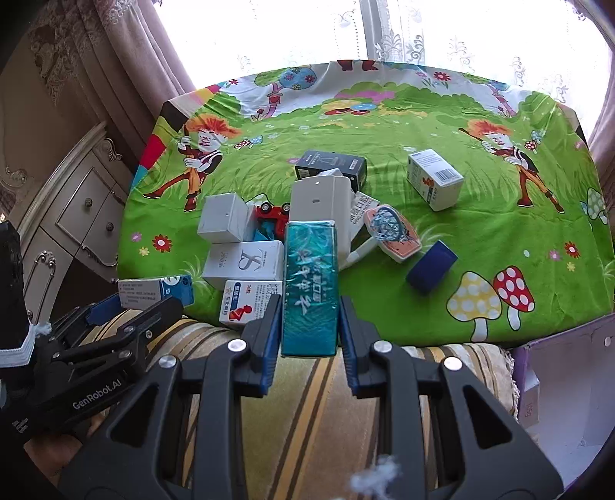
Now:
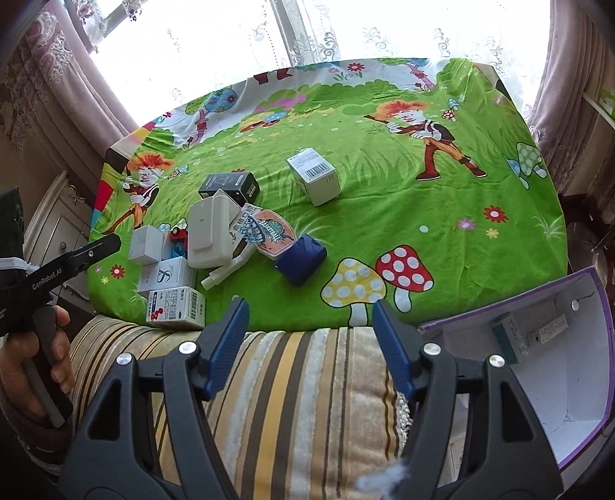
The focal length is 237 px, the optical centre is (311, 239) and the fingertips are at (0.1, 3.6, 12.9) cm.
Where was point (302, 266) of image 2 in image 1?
[439, 274]
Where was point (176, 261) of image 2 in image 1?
[271, 245]
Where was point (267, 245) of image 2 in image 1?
[394, 245]
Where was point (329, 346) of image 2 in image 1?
[475, 364]
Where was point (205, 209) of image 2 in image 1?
[322, 188]
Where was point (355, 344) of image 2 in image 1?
[492, 362]
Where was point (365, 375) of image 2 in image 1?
[505, 393]
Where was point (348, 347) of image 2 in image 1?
[489, 366]
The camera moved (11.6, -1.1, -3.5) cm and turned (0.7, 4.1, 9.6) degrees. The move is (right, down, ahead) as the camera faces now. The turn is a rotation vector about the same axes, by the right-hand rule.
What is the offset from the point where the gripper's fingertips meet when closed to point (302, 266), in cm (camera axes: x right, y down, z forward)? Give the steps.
In image 1: (439, 274)
Lens distortion: too large to triangulate
Depth ≈ 23.6 cm
Right of the camera = (x - centre x) × depth / focal length = (302 - 311) × 23.6 / 237 = -0.9 cm
Down from the camera = (y - centre y) × depth / focal length = (266 - 239) × 23.6 / 237 = 2.7 cm
From the fingertips = (right, down, depth) - fingertips = (-0.9, 2.7, 23.6) - (0.1, 3.6, 12.9) = (-1.0, -0.9, 10.7) cm
Is that point where the fingertips would close? no
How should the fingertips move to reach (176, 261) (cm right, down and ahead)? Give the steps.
In image 1: (271, 245)
Lens distortion: too large to triangulate
Depth ≈ 26.2 cm
Right of the camera ≈ -17.0 cm
Down from the camera ≈ 2.8 cm
From the fingertips = (right, down, depth) - fingertips = (-17.0, 2.8, 26.2) - (0.1, 3.6, 12.9) = (-17.1, -0.8, 13.3) cm
Is that point where the fingertips would close? no
